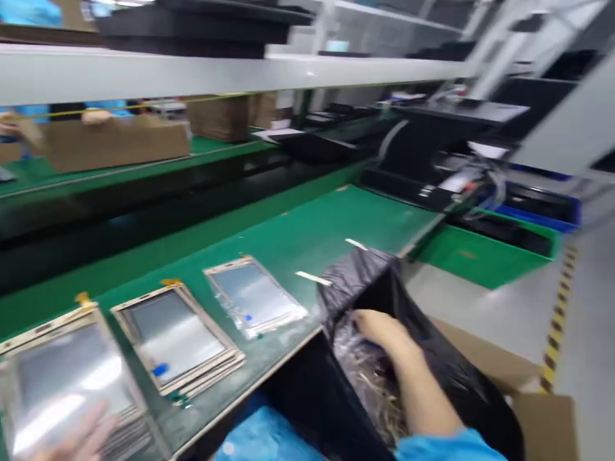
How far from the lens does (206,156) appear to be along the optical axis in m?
1.20

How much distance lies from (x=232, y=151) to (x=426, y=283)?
59.04 inches

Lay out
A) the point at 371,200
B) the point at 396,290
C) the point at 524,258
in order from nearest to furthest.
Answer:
the point at 396,290, the point at 371,200, the point at 524,258

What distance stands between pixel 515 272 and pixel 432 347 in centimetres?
145.0

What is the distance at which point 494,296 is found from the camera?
190.3cm

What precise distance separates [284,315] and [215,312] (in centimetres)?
13.1

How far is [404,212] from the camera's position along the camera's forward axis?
1008 millimetres

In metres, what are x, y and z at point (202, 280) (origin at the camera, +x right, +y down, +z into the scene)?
(-0.218, 0.141, 0.511)

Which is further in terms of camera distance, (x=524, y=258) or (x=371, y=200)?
(x=524, y=258)

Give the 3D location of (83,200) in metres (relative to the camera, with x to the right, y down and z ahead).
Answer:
(-0.819, -0.154, 0.798)

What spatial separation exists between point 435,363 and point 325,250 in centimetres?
49.0

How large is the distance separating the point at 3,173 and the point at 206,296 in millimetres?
922

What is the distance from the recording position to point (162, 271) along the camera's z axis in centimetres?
50.2

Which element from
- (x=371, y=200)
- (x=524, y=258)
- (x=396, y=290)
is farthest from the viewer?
(x=524, y=258)

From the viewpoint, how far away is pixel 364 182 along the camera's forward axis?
109.7cm

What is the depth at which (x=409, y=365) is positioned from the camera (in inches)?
16.05

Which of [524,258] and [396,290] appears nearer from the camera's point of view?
[396,290]

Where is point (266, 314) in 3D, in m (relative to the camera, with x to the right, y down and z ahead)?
(-0.077, 0.210, 0.479)

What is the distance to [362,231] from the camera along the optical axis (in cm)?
89.0

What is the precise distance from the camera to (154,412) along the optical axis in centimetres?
29.5

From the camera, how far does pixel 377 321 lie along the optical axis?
47.6 centimetres

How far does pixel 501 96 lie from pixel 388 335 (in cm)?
179.5

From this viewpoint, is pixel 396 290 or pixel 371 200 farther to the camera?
pixel 371 200
